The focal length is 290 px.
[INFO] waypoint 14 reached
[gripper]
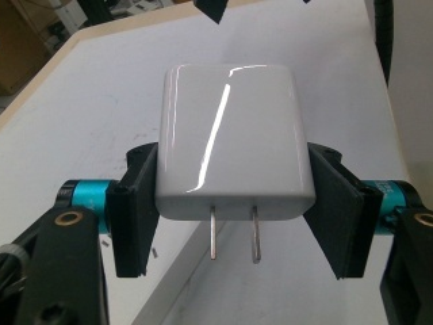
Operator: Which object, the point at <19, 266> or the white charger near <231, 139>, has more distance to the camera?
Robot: The white charger near <231, 139>
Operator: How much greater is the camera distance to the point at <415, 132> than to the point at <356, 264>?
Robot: About 912mm
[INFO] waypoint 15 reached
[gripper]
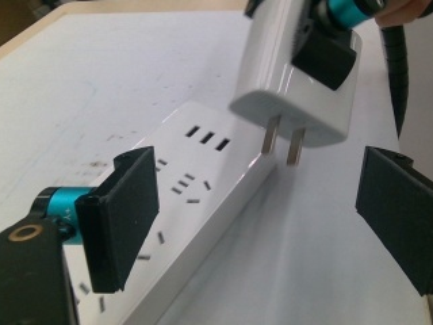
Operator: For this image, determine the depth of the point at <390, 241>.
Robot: About 87mm
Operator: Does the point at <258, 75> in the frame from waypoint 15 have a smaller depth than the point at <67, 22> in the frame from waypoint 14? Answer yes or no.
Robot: Yes
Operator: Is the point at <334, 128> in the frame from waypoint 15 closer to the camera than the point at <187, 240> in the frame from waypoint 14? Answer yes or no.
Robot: Yes
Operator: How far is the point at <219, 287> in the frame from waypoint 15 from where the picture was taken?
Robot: About 172mm
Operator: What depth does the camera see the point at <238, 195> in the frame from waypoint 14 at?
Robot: About 84mm
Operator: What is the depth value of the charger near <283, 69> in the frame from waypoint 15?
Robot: About 112mm
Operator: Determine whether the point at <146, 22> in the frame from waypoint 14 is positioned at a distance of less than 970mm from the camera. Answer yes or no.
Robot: Yes
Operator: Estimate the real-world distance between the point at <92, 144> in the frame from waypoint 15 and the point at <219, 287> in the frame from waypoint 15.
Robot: About 179mm
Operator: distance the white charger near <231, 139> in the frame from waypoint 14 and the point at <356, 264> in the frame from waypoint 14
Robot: About 47mm
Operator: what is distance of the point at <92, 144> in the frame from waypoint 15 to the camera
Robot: About 275mm
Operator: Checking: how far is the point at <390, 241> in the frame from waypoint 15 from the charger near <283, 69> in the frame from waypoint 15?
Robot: About 71mm
